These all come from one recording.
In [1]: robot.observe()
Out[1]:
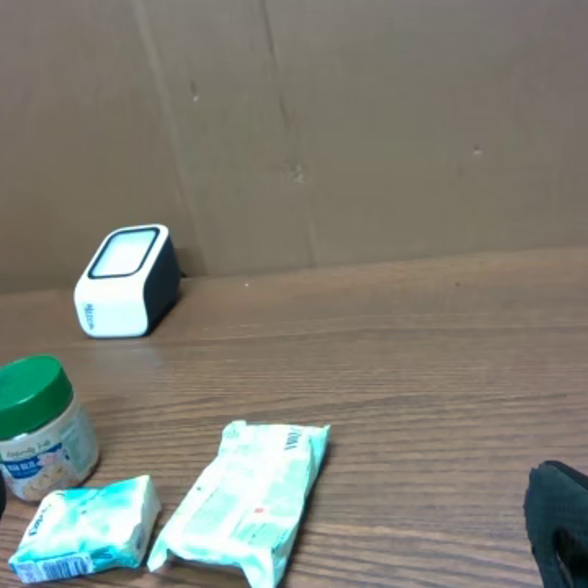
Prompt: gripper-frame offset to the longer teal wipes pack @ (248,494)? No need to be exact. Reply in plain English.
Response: The longer teal wipes pack @ (248,494) is 16 millimeters to the left, 168 millimeters down and 163 millimeters forward.

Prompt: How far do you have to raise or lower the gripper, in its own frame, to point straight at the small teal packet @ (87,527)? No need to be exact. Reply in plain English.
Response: Moving 178 millimeters down aligns it.

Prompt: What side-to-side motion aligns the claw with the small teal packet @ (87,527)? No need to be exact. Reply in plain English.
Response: Should be 109 millimeters to the left.

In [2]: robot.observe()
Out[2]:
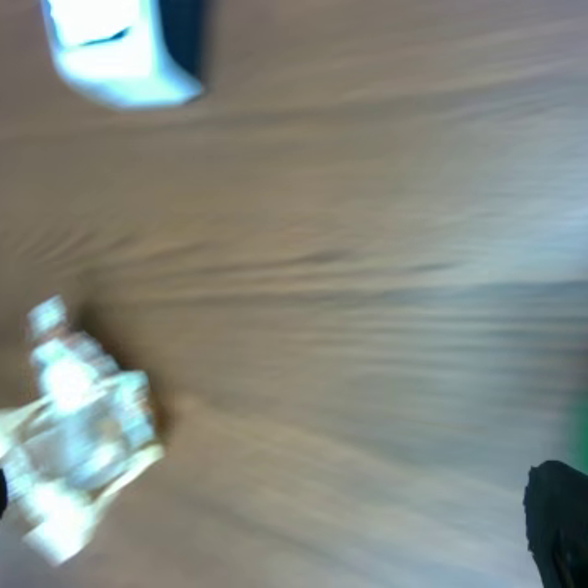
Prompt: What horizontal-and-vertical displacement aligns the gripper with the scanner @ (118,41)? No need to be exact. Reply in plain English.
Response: Shift 104 millimeters to the left and 77 millimeters up.

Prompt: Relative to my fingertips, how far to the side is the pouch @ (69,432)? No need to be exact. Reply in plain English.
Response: Looks like 164 millimeters to the left.

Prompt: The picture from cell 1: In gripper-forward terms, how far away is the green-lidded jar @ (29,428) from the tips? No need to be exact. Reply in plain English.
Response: 206 millimeters ahead.

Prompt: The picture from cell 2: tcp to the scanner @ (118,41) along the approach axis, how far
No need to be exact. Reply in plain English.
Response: 309 millimeters along the approach axis.

